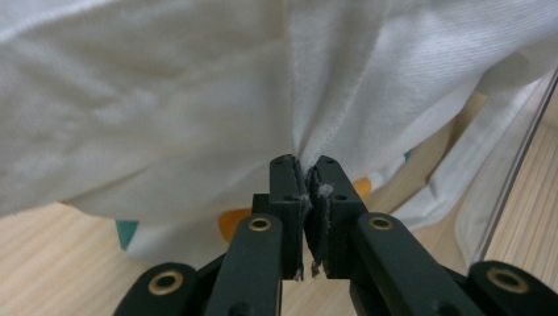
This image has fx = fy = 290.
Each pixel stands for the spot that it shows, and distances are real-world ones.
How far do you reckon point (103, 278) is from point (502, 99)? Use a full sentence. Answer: Taking depth into account, point (103, 278) and point (502, 99) are 13.5 in apart.
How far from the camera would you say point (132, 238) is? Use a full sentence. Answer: From where the picture was taken, point (132, 238) is about 6.5 in away.
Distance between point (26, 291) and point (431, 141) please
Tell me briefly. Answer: Straight-line distance, point (26, 291) to point (431, 141): 11.5 in.
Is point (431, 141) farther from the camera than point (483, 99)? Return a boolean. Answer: False
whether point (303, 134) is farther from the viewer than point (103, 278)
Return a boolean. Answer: False
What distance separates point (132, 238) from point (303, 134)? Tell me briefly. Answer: Going straight from point (132, 238) to point (303, 134) covers 4.9 in.
